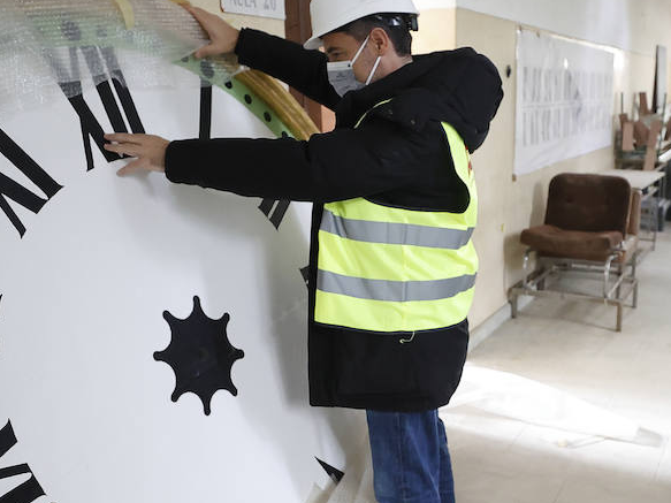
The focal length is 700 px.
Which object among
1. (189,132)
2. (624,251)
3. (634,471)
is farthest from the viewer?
(624,251)

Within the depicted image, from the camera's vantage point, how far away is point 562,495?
2213mm

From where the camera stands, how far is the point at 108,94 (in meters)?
1.46

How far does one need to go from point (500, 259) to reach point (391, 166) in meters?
2.80

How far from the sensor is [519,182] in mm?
4171

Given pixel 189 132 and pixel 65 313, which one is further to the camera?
pixel 189 132

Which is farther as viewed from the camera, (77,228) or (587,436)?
(587,436)

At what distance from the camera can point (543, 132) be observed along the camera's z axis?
4447 mm

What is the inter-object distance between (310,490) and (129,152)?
928 millimetres

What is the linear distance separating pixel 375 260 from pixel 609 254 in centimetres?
280

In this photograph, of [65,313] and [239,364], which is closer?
[65,313]

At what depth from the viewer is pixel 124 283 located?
4.80 feet

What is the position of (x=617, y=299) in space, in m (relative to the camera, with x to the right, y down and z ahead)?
(1.62, 0.28, 3.80)

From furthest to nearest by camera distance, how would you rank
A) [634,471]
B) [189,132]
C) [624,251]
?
1. [624,251]
2. [634,471]
3. [189,132]

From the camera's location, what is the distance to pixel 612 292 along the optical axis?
4506 mm

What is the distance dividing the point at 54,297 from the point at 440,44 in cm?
238

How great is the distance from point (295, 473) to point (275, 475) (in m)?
0.07

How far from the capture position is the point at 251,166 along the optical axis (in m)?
1.33

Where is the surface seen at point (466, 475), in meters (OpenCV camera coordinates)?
(0.47, 0.79, 2.39)

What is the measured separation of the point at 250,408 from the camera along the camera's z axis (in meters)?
1.68

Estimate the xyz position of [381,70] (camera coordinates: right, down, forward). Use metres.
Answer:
(0.11, -0.39, 1.56)

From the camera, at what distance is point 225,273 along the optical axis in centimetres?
166

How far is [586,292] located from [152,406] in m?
3.54
